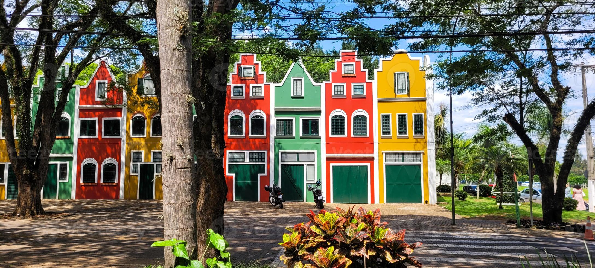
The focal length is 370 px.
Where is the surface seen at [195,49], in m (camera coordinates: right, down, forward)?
(-1.66, -1.38, 6.05)

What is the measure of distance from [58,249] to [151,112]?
49.9 feet

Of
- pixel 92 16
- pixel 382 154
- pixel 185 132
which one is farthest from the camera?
pixel 382 154

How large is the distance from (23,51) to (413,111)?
20.0 m

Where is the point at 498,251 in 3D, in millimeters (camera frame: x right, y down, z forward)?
(4930, 2880, 9117)

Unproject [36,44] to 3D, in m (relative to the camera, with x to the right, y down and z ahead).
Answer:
(-10.36, -3.55, 14.71)

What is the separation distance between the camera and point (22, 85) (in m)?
14.9

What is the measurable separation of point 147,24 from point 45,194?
15.4 meters

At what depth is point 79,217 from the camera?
591 inches

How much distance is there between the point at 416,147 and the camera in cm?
2164

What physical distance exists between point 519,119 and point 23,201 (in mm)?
19865

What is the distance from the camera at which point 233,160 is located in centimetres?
2239

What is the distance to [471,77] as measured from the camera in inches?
571

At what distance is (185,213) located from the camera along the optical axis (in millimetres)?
3246

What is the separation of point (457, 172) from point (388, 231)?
30634 mm

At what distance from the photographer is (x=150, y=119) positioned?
23.0 metres

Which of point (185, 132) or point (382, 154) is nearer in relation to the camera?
point (185, 132)

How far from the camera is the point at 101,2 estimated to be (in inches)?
280

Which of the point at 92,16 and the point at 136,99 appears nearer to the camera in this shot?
the point at 92,16

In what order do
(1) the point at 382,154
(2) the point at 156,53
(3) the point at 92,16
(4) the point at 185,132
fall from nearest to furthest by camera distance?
1. (4) the point at 185,132
2. (2) the point at 156,53
3. (3) the point at 92,16
4. (1) the point at 382,154

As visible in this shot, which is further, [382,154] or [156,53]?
[382,154]

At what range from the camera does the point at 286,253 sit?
4344 mm

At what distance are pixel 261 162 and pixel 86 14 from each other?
1170cm
